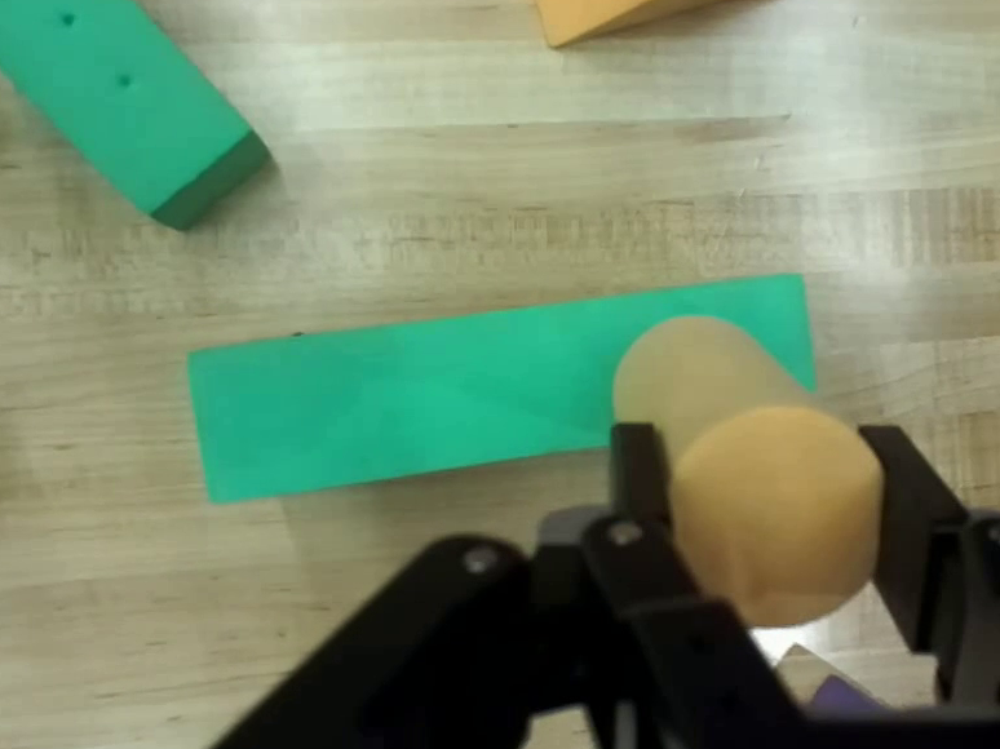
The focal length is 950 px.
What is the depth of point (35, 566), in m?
0.28
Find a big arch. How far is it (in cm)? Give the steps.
Location: (410, 393)
Edges: (493, 312), (515, 459)
Apparent size = √((515 - 493)² + (459 - 312)²) = 149 px
Physical size ≈ 3.6 cm
Distance = focal length · physical size / apparent size = 950 · 3.6 / 149 = 23.0 cm
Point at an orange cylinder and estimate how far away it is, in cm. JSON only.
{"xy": [778, 539], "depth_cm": 14.7}
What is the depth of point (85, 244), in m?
0.28
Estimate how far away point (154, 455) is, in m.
0.29
